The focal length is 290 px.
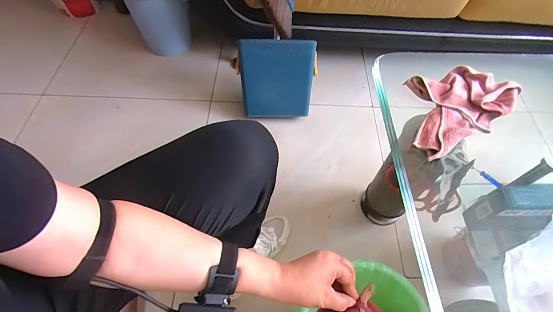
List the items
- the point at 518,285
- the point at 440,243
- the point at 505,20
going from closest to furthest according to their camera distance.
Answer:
the point at 518,285 < the point at 440,243 < the point at 505,20

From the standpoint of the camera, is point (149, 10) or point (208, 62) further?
point (208, 62)

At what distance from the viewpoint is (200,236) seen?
1.234 ft

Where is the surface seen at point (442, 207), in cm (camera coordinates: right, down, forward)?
(36.6, 11.3, 63.2)

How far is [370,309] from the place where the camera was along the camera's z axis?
40.9 cm

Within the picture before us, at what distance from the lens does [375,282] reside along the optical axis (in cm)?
58.0

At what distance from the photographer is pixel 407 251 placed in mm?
855

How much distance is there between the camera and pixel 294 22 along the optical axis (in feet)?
3.319

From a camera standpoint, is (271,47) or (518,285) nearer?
(518,285)

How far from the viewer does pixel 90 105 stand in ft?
3.564

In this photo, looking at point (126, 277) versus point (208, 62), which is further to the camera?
point (208, 62)

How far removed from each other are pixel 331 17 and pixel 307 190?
576 millimetres

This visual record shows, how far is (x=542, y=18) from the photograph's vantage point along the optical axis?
3.021ft

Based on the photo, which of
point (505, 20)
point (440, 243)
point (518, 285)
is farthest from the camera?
point (505, 20)

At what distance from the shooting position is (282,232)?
78.7 cm

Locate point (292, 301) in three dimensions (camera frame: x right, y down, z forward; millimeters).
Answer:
(22, 185, 376)

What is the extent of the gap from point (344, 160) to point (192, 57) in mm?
739

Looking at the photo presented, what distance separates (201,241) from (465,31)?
1.123 meters

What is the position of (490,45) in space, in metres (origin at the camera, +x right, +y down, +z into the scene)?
(0.799, -0.411, 1.068)

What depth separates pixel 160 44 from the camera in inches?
45.18

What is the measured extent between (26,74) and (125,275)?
5.448 feet

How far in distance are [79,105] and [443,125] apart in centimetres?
116.1

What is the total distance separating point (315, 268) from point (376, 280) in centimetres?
26.3
